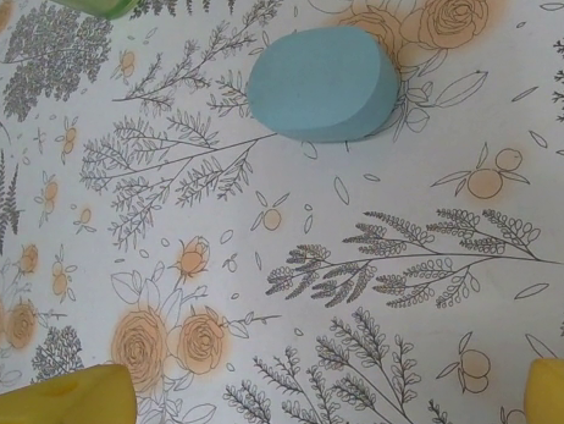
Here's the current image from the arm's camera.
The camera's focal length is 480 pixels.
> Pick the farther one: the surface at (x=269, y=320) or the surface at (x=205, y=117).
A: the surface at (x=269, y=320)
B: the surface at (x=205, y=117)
B: the surface at (x=205, y=117)
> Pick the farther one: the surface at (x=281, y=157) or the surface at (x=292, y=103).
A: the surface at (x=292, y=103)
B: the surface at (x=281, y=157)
B: the surface at (x=281, y=157)
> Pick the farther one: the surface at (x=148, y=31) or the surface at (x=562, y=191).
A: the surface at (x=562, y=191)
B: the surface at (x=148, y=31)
B: the surface at (x=148, y=31)
